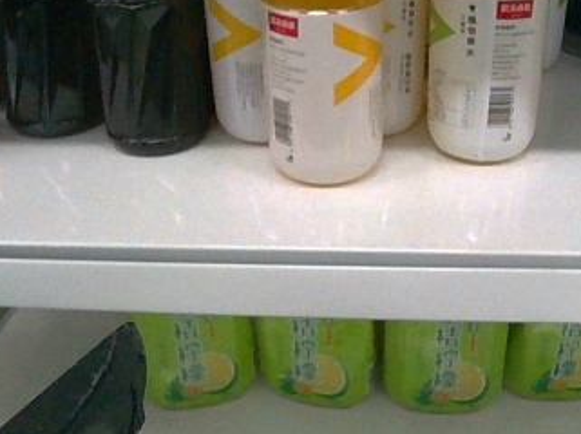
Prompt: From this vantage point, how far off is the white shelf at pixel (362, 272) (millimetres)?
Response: about 352 mm

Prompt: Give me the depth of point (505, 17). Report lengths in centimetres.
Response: about 36.5 cm

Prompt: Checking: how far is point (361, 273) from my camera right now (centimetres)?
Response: about 35.3 cm

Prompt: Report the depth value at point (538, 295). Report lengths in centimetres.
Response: about 34.4 cm

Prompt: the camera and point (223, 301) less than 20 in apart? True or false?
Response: true

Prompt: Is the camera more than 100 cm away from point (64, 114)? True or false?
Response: false

